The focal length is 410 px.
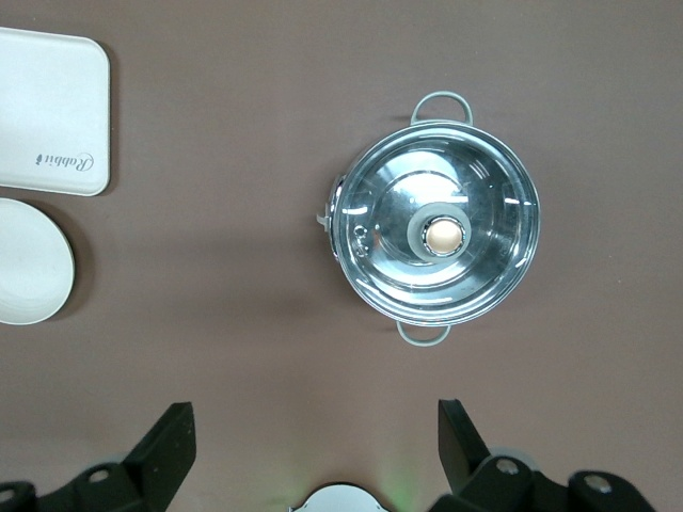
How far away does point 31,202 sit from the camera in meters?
0.63

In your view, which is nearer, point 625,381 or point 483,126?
point 483,126

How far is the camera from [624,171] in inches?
23.07

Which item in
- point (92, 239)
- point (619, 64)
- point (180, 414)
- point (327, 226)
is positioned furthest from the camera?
point (92, 239)

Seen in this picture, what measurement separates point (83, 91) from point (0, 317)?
1.238 feet

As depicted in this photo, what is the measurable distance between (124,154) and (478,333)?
0.60 meters

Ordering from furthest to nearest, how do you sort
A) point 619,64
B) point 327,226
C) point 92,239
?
point 92,239 > point 619,64 > point 327,226

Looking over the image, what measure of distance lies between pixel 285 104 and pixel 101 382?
21.50 inches

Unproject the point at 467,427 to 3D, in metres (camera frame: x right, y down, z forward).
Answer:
(0.038, 0.052, 0.127)

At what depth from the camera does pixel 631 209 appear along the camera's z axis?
597 mm

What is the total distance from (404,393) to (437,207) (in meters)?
0.35

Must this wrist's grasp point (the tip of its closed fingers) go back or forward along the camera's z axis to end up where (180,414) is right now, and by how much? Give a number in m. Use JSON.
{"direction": "back", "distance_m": 0.026}

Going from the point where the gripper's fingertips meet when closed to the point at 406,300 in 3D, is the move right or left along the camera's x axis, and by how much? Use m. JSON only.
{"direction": "right", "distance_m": 0.089}

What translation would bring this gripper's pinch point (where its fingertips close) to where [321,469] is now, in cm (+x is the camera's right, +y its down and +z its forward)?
(-2.8, 30.6, 54.3)

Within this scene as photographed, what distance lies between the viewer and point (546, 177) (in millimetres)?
592

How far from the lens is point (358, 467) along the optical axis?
703 millimetres

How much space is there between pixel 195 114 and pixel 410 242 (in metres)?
0.37

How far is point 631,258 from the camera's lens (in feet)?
2.01

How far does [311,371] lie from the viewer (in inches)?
26.37

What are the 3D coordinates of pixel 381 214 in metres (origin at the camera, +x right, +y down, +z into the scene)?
(0.052, -0.060, 0.576)

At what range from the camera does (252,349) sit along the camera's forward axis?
2.182ft

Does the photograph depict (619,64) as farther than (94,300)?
No

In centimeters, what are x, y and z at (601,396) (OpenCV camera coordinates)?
(41.5, 22.4, 66.0)

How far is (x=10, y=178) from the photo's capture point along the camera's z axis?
61.6cm

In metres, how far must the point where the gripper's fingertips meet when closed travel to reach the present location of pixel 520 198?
0.42

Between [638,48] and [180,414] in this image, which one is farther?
[638,48]

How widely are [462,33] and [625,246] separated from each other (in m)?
0.39
